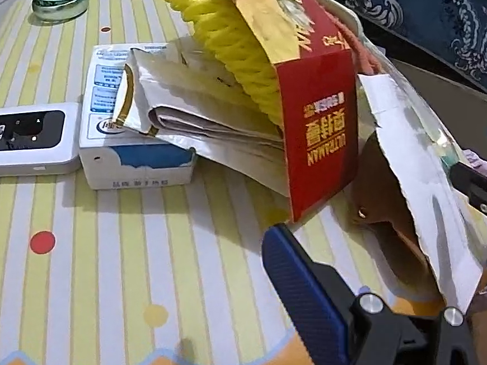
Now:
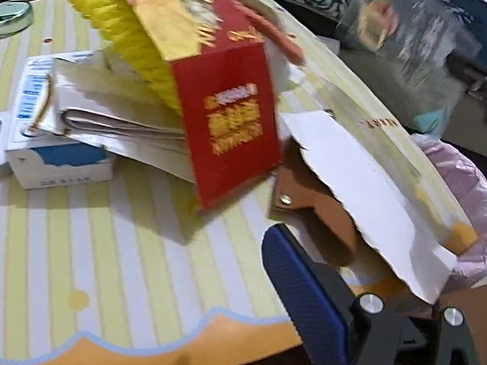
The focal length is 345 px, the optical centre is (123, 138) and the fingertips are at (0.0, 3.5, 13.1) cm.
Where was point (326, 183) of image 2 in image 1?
[405, 199]
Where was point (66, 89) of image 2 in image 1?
[151, 84]
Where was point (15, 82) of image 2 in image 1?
[79, 71]
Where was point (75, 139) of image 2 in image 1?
[162, 139]
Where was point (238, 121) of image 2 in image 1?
[328, 130]
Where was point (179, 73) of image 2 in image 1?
[283, 77]
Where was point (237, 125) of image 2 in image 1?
[327, 134]
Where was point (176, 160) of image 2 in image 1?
[261, 166]
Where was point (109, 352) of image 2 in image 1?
out of view
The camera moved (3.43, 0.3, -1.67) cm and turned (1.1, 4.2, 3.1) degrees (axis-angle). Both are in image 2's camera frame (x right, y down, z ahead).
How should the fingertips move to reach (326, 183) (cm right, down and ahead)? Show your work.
Same point in image 1: (405, 199)
Lens distortion: too large to triangulate
Depth ≈ 18.6 cm
Right of the camera ≈ 12.6 cm
Down from the camera ≈ 2.8 cm
Offset = (right, down, depth) − fingertips = (12.6, 2.8, 18.6) − (0.0, 3.5, 13.1) = (12.6, -0.7, 5.5) cm
Would closing now pinch that exact spot? no
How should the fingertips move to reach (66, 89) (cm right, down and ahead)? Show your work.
Same point in image 1: (151, 84)
Lens distortion: small
Without the rotation = (151, 84) rotated by (-1.1, -4.2, -3.1) degrees = (123, 90)
Parallax in x = 123 − 66 = 57 px
Pixels from centre = 123 − 123 = 0 px
Depth = (focal length × move right − pixels from centre × move ahead) / parallax = (345 × 3.43 − 0 × (-1.67)) / 57 = (1183.35 − 0) / 57 = 1183.35 / 57 = 20.8 cm
Right of the camera = (x − centre x) × depth / focal length = (66 − 123) × 20.8 / 345 = -3.4 cm
Down from the camera = (y − centre y) × depth / focal length = (89 − 138) × 20.8 / 345 = -3.0 cm
Offset = (right, down, depth) − fingertips = (-3.4, -3.0, 20.8) − (0.0, 3.5, 13.1) = (-3.4, -6.5, 7.7) cm
Would closing now pinch that exact spot? no
